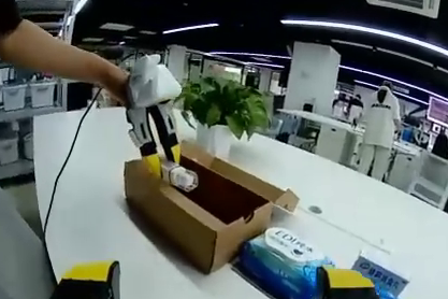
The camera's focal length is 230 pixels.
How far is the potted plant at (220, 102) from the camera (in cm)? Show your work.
True size ≈ 24.0 cm
Edges: (208, 78), (239, 138)
Size in the image = √((239 - 208)² + (138 - 78)²) = 68 px
Depth = focal length × true size / size in the image = 230 × 24.0 / 68 = 81.2 cm
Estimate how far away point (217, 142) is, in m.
0.854
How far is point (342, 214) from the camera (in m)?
0.569
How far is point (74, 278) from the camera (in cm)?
7.7
